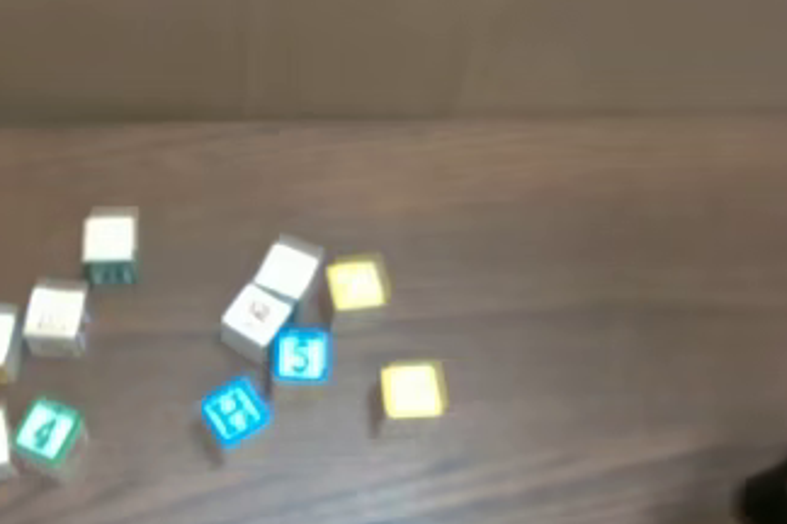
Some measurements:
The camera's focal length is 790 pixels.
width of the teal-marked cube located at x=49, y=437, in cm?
about 3.5 cm
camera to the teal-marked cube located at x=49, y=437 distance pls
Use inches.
about 16.4 in
